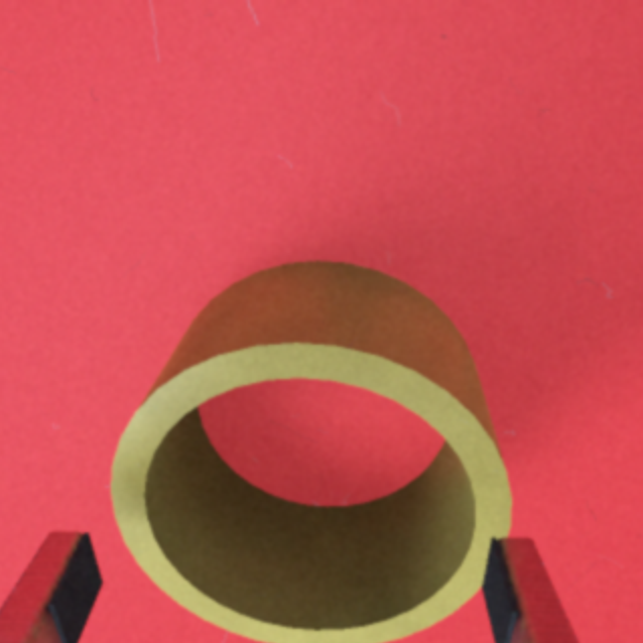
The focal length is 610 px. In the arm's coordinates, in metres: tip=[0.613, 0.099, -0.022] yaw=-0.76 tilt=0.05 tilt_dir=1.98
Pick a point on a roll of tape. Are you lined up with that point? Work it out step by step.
Roll of tape: at (297, 547)
Going straight down, the gripper lands at: (315, 405)
Offset right in the picture ≈ -0.005 m
Offset up in the picture ≈ -0.039 m
Picture right, in the arm's axes = (cos(yaw), sin(yaw)) = (cos(-0.76), sin(-0.76)) = (0.725, -0.689)
Picture up, in the arm's axes = (-sin(yaw), cos(yaw)) = (0.689, 0.725)
Move = offset right * picture right + offset up * picture up = -0.005 * (0.725, -0.689) + (-0.039) * (0.689, 0.725) = (-0.030, -0.025) m
New position = tip + move = (0.613, 0.099) + (-0.030, -0.025) = (0.583, 0.074) m
Length of the move = sqrt((-0.030)^2 + (-0.025)^2) = 0.039 m
Lined up (within 0.02 m)? 0.039 >= 0.02, so no
